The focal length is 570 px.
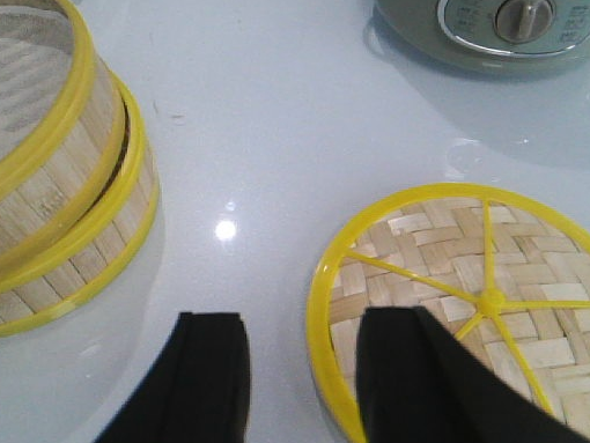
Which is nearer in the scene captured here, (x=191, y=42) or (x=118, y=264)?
(x=118, y=264)

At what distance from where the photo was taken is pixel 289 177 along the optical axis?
0.454 meters

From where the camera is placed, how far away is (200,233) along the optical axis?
42.5cm

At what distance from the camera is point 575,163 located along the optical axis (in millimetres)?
466

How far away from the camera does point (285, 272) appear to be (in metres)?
0.409

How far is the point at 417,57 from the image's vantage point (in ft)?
1.740

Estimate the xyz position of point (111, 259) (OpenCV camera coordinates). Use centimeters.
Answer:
(-12.4, 2.6, 38.9)

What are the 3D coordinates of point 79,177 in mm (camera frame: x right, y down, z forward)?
(-127, -26, 335)

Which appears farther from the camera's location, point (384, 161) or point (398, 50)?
point (398, 50)

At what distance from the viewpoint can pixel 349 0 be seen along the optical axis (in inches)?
22.60

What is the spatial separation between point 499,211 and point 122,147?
0.878ft

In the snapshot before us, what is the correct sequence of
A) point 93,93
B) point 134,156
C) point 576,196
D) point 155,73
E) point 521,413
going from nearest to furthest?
1. point 521,413
2. point 93,93
3. point 134,156
4. point 576,196
5. point 155,73

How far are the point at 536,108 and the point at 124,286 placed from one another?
1.224ft

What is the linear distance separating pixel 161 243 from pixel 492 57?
30.5 cm

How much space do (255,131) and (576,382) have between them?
0.972 ft

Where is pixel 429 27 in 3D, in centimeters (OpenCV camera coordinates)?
(11.3, -16.3, 47.2)

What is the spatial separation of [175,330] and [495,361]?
0.917ft

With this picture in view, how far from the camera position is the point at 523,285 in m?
0.366

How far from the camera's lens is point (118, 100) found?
38.5 cm

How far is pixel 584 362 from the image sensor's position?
0.346 m

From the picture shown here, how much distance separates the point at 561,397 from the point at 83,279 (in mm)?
301

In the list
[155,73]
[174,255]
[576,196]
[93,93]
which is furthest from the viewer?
[155,73]

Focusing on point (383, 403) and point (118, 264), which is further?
point (118, 264)
